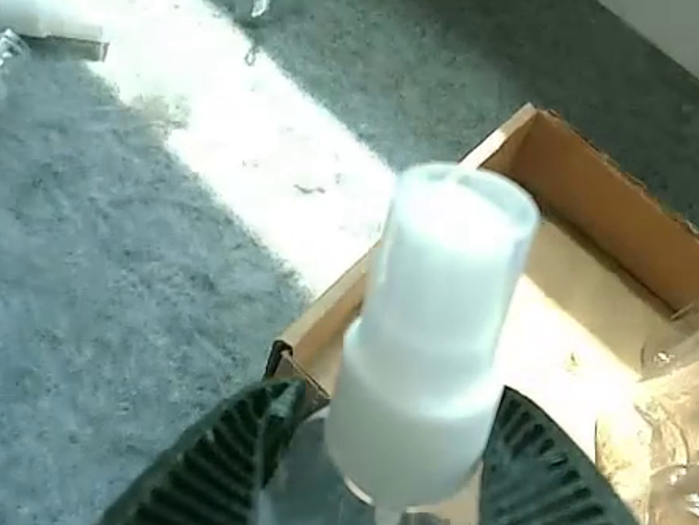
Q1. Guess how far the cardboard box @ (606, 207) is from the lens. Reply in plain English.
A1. It's roughly 11.6 inches from the lens.

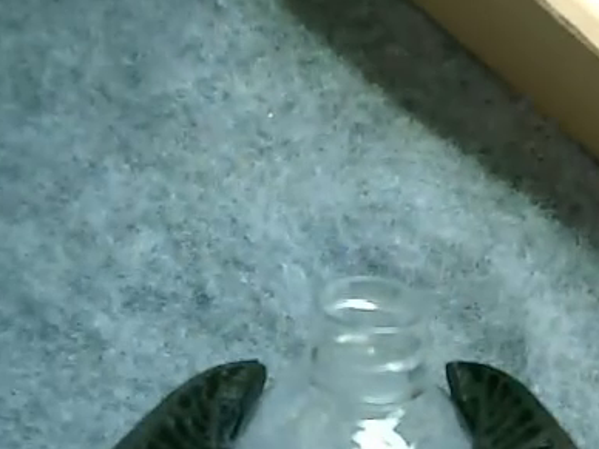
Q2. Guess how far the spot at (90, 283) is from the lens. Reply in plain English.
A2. It's roughly 6.7 inches from the lens.

